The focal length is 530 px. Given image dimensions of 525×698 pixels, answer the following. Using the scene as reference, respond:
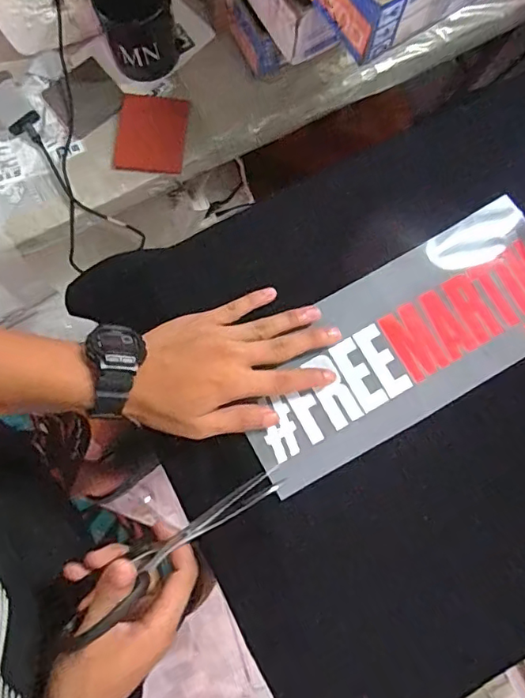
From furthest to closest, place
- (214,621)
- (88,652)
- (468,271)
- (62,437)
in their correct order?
(214,621) > (62,437) > (468,271) > (88,652)

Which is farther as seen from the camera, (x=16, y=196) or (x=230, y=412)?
(x=16, y=196)

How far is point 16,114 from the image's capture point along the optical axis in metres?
0.583

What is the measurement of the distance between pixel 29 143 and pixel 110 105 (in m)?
0.103

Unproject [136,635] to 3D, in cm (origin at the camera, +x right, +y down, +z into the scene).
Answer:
(-8.6, 19.1, 37.9)

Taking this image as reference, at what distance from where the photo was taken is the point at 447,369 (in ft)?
1.449

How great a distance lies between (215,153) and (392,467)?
0.392 m

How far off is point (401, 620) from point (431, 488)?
4.60 inches

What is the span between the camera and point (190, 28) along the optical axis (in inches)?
23.41

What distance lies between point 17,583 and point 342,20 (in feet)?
1.770

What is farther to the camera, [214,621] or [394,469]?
[214,621]

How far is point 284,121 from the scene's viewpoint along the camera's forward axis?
0.607 meters

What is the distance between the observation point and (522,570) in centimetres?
46.7

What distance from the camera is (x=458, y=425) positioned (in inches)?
21.45

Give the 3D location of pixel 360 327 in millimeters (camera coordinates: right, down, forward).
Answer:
(81, -20, 444)

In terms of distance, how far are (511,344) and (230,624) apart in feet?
3.317

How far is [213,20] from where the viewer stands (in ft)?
1.919

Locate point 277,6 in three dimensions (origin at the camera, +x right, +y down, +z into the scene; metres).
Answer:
(0.015, -0.324, 0.468)

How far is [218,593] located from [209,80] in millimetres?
1076

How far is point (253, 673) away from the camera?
48.21 inches

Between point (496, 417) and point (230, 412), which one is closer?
point (230, 412)

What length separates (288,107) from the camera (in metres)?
0.602

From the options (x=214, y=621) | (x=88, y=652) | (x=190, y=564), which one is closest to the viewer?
(x=88, y=652)
